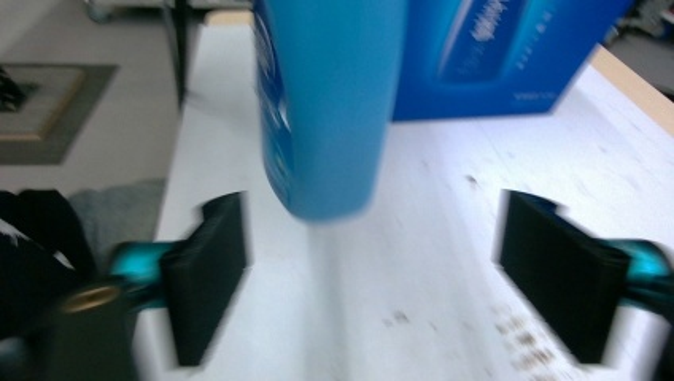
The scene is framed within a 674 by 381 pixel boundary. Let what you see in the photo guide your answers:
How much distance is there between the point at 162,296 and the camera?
0.065m

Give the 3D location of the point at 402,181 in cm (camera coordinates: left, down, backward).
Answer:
(-5.7, -0.7, -29.8)

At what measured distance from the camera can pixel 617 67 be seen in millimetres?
488

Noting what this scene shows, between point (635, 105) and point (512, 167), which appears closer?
point (512, 167)

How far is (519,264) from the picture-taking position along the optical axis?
0.096 meters

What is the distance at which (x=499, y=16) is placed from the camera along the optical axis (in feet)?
0.898

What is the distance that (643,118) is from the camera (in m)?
0.387

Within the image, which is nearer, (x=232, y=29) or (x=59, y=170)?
(x=232, y=29)

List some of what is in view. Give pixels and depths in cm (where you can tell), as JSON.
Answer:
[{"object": "blurred bottle", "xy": [326, 102]}, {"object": "blue carton", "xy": [507, 54], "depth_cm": 30.3}]

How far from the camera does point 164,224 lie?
25.7cm

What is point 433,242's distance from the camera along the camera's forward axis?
0.856ft

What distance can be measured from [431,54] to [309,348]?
0.247 meters

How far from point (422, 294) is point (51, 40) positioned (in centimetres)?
223.2

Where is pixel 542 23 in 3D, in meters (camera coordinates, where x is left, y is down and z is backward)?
(-0.170, -0.138, -0.283)

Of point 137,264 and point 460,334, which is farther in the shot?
point 460,334

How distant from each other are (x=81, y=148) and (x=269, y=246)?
135.3 centimetres

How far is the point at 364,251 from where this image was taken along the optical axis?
25.3 cm

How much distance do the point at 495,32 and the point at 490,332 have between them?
0.766 ft
